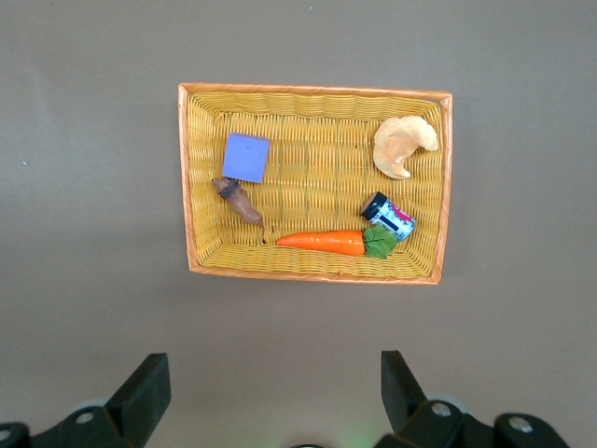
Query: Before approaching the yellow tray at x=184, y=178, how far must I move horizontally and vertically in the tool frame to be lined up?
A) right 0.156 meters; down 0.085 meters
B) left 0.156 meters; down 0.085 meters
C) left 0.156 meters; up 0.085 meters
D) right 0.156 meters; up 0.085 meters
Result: C
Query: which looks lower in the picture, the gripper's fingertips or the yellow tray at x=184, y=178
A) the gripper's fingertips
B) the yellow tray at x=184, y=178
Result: A
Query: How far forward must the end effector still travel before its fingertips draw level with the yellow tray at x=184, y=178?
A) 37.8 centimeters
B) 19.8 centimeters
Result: A
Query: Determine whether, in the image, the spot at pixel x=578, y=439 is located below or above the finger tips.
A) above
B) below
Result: B
